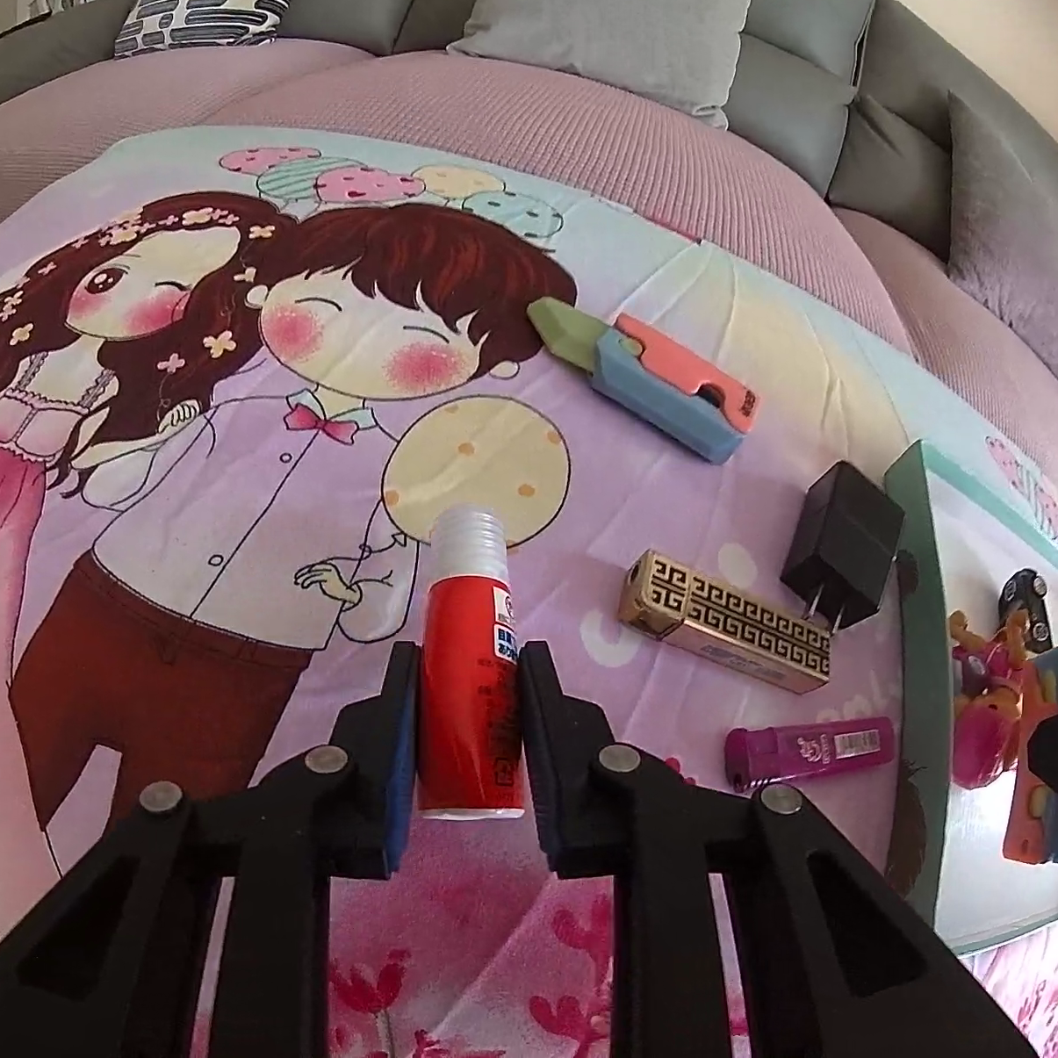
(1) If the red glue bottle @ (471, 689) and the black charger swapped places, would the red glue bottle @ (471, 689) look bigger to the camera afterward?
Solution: no
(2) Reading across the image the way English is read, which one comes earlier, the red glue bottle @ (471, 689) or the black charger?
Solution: the red glue bottle
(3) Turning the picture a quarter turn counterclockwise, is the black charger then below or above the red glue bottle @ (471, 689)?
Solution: above
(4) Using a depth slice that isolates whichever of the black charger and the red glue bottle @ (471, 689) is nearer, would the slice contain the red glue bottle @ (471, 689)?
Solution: yes
